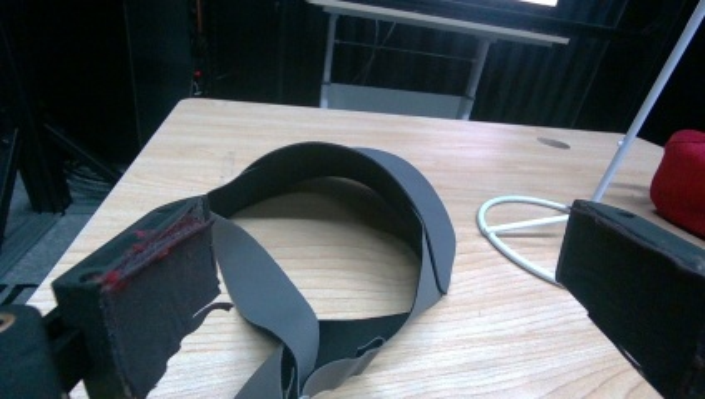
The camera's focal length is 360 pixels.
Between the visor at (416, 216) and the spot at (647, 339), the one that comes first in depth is the spot at (647, 339).
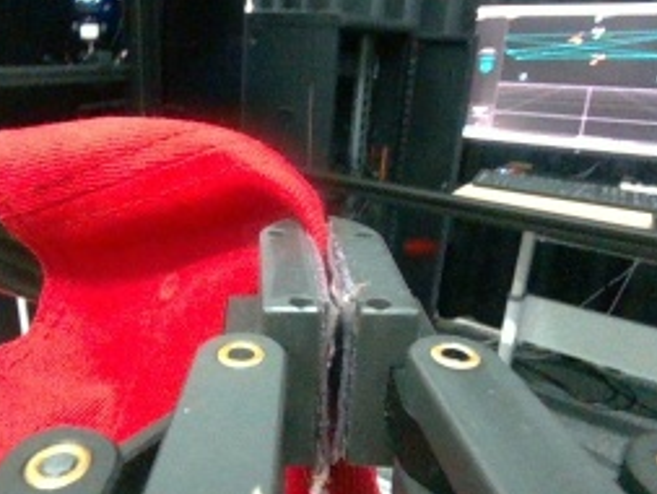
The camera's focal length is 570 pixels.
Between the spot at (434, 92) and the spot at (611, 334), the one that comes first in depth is the spot at (611, 334).
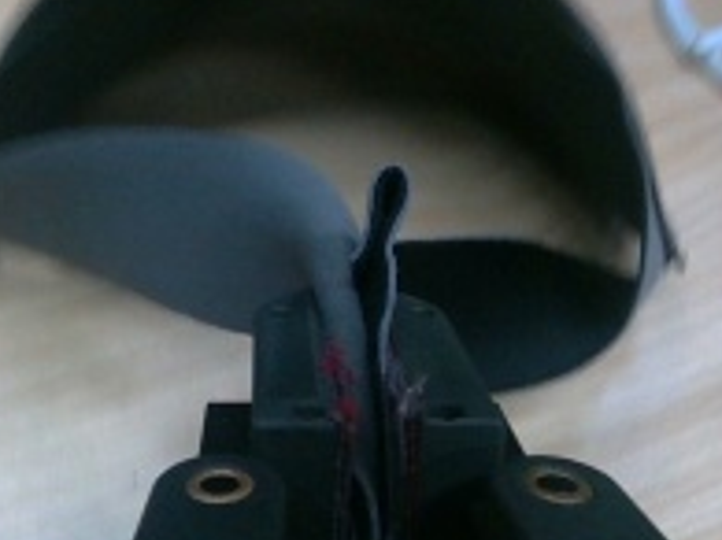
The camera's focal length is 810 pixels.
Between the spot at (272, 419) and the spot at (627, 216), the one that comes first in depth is the spot at (272, 419).
